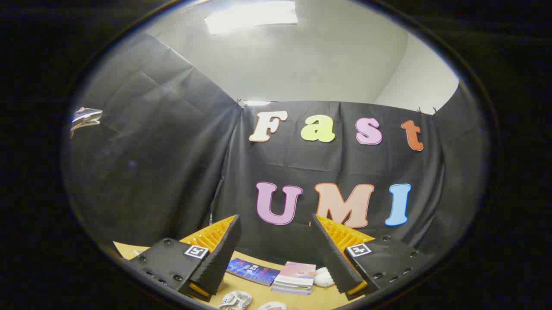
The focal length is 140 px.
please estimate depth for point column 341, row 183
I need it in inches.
30.9 inches
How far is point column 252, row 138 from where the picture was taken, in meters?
1.089 meters
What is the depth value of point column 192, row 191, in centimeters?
82.2 centimeters
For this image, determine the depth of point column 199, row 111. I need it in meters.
0.843 meters
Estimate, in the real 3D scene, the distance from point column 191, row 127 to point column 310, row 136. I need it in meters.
0.829 meters
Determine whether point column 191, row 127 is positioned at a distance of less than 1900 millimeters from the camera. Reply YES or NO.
YES
